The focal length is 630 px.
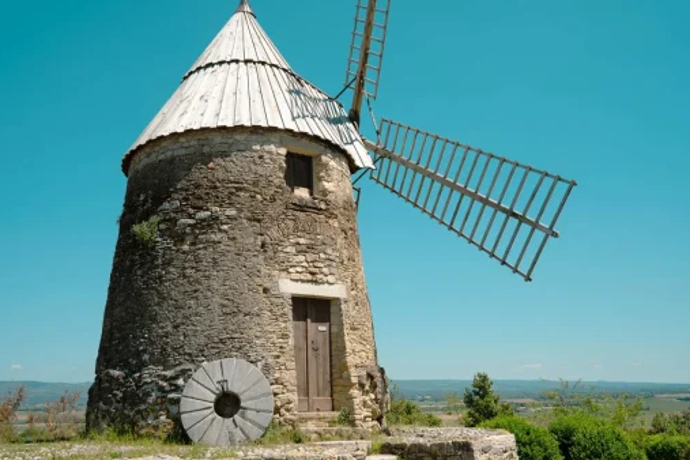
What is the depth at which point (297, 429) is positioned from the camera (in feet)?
31.7

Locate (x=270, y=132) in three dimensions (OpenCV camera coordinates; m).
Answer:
(-1.30, -1.69, 10.92)

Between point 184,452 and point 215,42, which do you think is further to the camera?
point 215,42

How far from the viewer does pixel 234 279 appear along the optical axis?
10015 mm

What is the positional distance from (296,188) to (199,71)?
329 centimetres

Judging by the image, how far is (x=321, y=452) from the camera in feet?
26.2

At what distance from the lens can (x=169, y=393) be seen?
956cm

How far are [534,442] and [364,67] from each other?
330 inches

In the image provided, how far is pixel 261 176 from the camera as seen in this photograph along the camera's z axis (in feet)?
35.1

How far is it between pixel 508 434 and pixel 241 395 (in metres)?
4.16

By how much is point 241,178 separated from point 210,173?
0.54m

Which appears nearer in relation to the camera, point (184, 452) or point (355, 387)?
point (184, 452)

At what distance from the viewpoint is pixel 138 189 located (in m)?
11.3

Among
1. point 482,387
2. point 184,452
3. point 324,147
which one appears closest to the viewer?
point 184,452

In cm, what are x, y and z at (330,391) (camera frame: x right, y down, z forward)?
(-26, 272, 1076)

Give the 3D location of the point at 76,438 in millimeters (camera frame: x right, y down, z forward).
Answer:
(-4366, 3398, 10223)

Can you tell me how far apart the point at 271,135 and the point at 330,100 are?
2.86 metres

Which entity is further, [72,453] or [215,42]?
[215,42]

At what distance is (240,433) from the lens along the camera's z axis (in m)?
9.07

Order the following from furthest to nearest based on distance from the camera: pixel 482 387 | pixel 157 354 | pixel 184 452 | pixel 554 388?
1. pixel 554 388
2. pixel 482 387
3. pixel 157 354
4. pixel 184 452

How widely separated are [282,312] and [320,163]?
293 centimetres

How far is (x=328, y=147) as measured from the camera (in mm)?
11766

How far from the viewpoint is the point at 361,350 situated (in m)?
11.2
